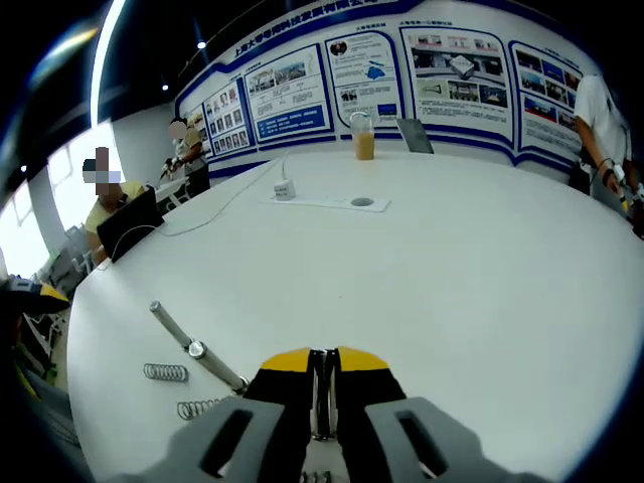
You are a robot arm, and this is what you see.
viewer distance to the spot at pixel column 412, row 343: 5.5 inches.
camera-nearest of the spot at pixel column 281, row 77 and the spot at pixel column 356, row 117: The spot at pixel column 356, row 117.
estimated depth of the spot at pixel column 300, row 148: 91.8 inches.
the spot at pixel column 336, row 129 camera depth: 77.9 inches.
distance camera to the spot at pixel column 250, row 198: 19.9 inches.
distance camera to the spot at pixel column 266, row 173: 29.8 inches.
